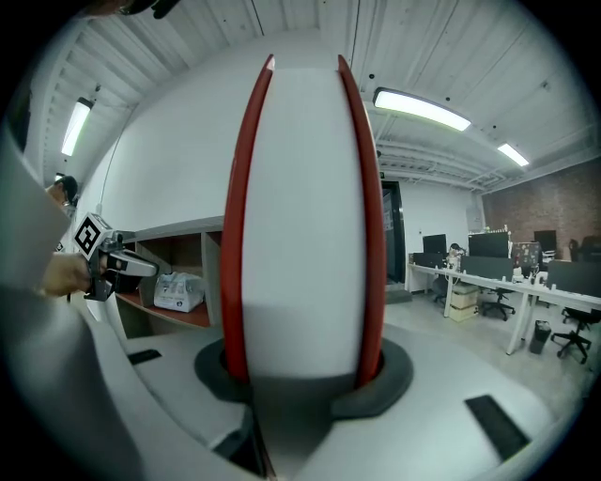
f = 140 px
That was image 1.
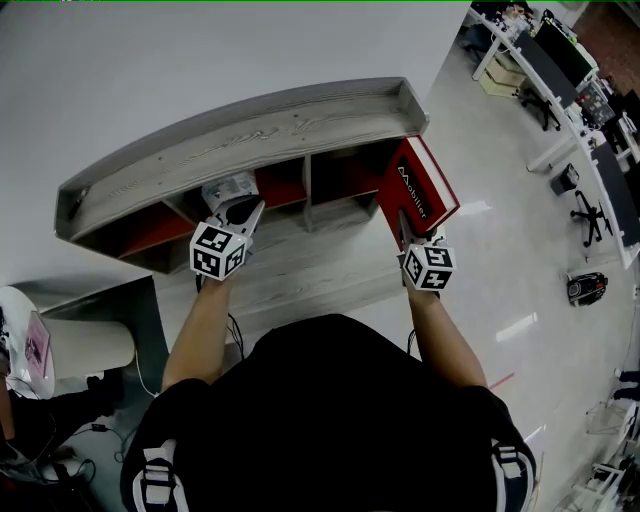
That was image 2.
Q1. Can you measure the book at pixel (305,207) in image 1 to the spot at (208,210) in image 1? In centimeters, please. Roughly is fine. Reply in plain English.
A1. approx 46 centimeters

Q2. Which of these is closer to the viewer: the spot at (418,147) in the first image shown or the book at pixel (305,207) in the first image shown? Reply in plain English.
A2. The book at pixel (305,207) in the first image shown is closest.

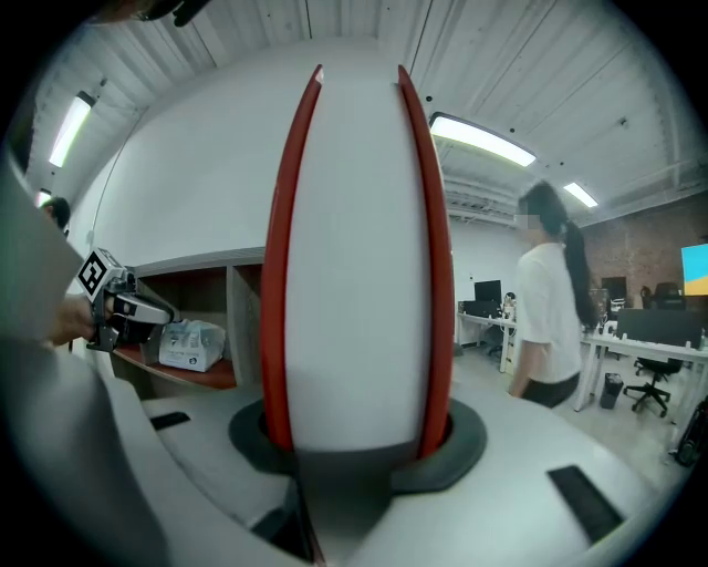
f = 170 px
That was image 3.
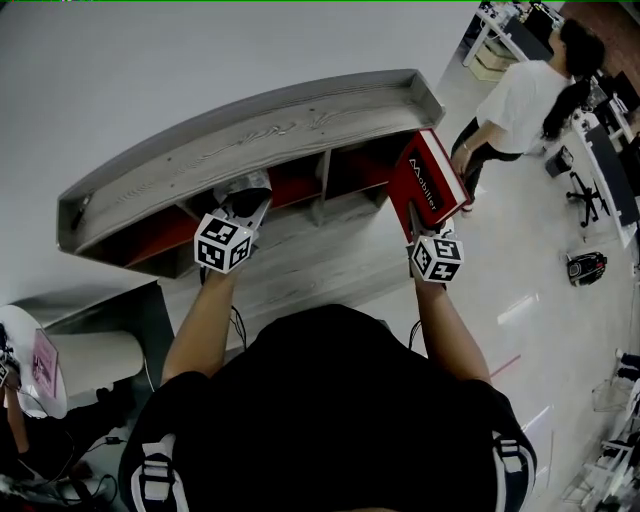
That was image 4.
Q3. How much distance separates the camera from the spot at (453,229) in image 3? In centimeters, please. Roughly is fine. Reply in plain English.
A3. Around 316 centimeters.

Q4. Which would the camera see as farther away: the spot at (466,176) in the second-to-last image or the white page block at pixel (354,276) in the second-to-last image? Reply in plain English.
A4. The spot at (466,176) in the second-to-last image is the more distant one.

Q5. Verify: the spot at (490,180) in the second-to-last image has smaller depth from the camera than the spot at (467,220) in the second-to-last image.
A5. Yep

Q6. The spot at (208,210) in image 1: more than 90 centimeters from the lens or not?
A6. Nope

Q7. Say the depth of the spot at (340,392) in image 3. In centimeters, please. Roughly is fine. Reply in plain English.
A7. 5 centimeters or so.

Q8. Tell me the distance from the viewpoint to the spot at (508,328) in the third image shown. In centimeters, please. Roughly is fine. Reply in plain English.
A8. It's roughly 183 centimeters from the lens.

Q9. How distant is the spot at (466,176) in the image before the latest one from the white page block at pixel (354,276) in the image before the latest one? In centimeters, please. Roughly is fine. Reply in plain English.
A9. roughly 302 centimeters

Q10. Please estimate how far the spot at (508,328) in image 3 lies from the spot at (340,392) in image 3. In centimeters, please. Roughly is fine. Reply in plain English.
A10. It's about 285 centimeters.

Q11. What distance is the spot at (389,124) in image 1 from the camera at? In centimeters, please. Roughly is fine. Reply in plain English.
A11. Depth: 147 centimeters.

